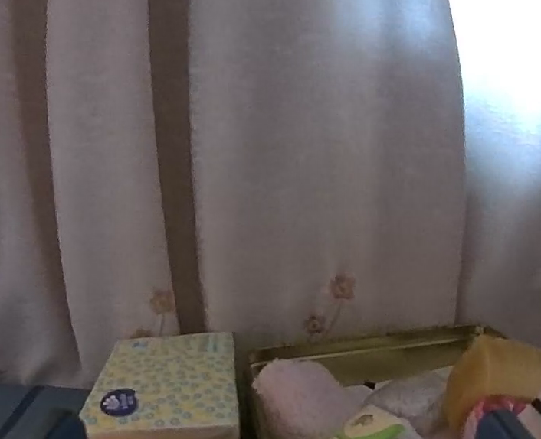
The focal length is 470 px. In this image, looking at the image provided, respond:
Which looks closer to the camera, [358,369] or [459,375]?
[459,375]

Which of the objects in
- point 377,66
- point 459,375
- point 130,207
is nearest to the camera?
point 459,375

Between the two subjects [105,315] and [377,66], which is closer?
[377,66]

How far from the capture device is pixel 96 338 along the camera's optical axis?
34.8cm

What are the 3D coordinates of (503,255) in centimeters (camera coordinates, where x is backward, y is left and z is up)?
(-32.8, -17.8, -2.3)

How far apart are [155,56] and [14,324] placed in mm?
240

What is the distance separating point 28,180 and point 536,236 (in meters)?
0.391

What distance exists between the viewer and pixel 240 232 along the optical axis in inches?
13.00

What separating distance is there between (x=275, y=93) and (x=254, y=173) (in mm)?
57

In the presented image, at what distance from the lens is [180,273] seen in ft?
1.124

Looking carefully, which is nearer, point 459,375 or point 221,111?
point 459,375

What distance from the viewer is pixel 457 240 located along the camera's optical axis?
0.321 meters

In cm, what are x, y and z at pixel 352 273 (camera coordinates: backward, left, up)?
(-33.3, -5.9, -3.8)

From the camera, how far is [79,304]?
13.44 inches

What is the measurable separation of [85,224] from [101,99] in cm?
9.1

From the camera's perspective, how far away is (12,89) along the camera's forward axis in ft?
0.992

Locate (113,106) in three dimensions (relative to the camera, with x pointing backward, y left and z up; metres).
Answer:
(-0.301, 0.106, 0.079)

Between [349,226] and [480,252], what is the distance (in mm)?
104

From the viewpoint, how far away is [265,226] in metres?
0.328

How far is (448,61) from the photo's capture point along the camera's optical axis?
0.295m

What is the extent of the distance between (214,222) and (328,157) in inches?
3.56

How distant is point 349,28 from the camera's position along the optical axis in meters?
0.290

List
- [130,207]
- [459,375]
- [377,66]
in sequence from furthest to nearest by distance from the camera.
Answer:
[130,207], [377,66], [459,375]
